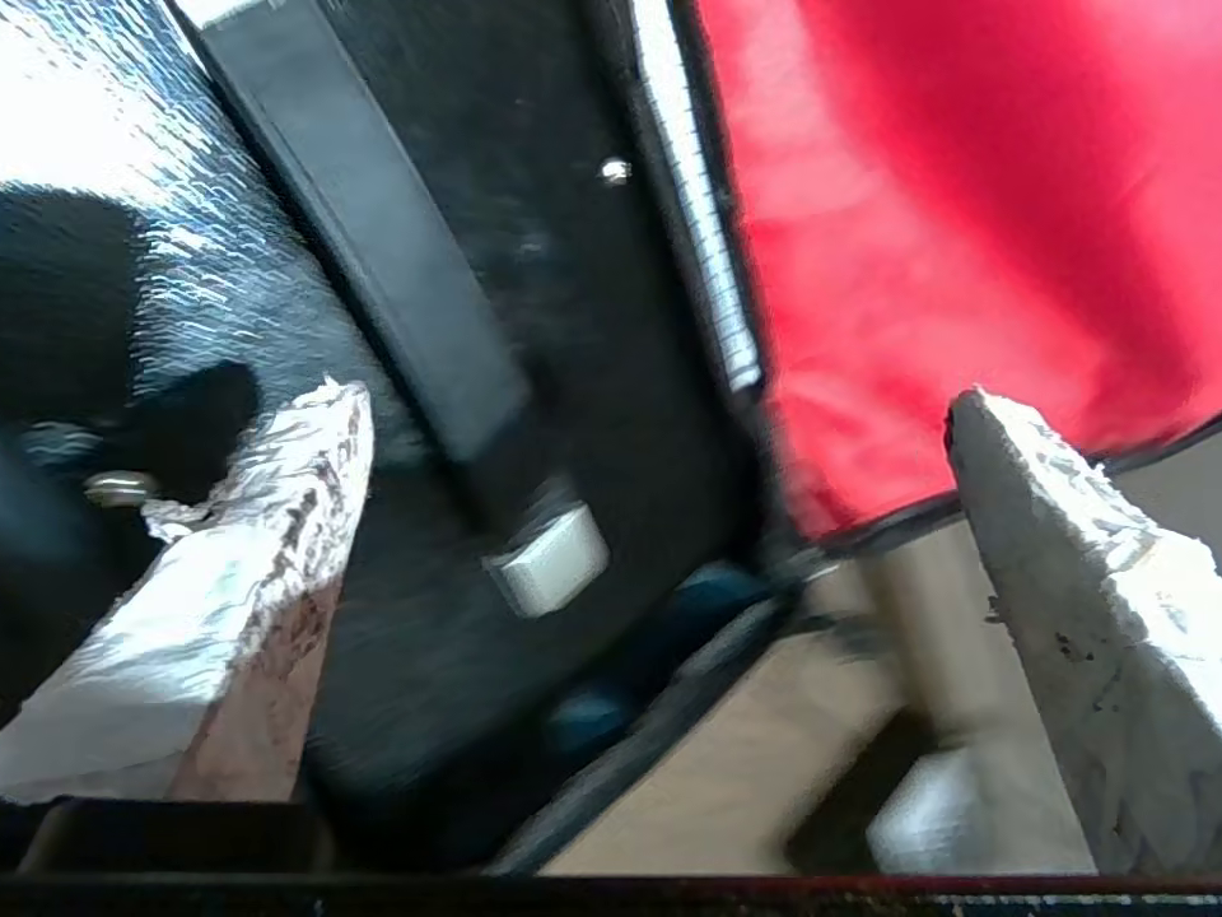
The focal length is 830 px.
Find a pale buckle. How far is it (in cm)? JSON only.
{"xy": [547, 563], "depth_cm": 24.6}
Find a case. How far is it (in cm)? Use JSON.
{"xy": [567, 293], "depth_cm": 23.5}
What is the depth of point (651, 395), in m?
0.258
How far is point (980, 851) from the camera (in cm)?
64.4
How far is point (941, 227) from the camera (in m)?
0.260
